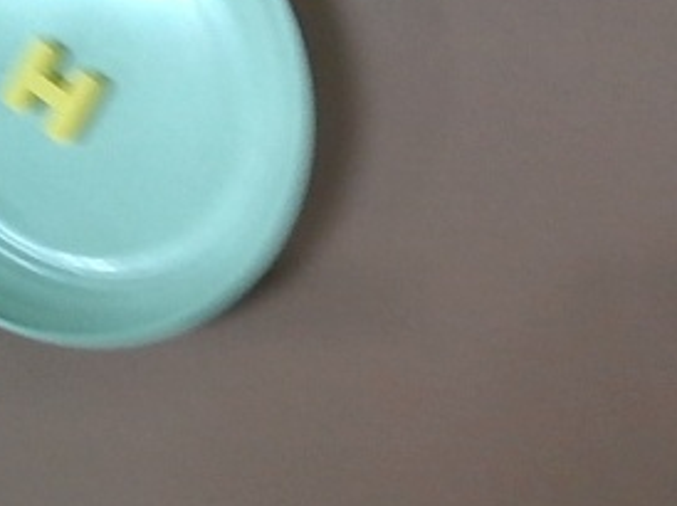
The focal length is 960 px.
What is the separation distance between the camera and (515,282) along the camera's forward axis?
0.380 meters

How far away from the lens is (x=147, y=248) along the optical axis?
16.11 inches

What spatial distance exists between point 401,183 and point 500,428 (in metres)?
0.112

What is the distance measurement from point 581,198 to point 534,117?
37 mm

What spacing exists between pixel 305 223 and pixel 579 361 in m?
0.125

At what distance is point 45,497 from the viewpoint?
46.8cm

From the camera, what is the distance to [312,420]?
42.2 cm

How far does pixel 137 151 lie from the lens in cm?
40.0

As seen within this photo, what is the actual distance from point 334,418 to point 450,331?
0.217 feet

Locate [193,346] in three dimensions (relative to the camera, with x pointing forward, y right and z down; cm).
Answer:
(42.5, -6.0, 4.0)

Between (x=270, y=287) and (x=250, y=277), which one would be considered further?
(x=270, y=287)

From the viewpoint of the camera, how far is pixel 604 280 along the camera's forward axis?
370mm

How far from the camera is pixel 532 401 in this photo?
39.3 centimetres

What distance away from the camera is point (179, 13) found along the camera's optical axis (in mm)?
379

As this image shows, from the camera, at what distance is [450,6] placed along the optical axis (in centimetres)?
35.5

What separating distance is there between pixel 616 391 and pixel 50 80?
258mm

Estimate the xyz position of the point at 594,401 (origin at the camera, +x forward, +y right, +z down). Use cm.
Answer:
(38.6, 10.6, 6.2)

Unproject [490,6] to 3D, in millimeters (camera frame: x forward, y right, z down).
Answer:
(351, 57, -92)

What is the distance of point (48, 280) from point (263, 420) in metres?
0.107

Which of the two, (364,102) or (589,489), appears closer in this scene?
(364,102)

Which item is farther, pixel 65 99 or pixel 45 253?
pixel 45 253
